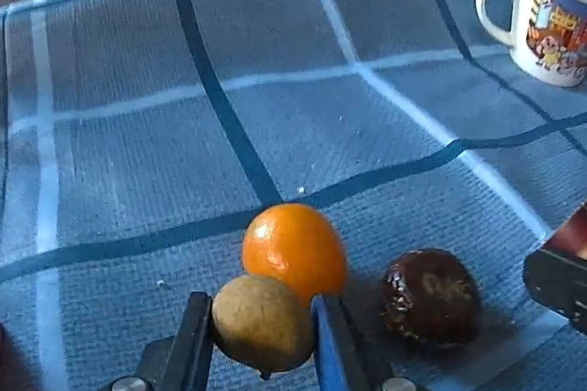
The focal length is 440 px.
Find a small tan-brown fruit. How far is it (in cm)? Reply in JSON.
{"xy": [261, 323], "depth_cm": 10.3}
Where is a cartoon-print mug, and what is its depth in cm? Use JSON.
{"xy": [554, 21], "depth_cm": 25.1}
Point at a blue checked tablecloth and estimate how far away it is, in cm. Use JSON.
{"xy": [148, 102], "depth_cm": 25.1}
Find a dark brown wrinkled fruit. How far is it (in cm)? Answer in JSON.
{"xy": [431, 297], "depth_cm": 13.0}
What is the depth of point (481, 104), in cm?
25.8
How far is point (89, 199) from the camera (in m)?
0.20
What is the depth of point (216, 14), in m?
0.28
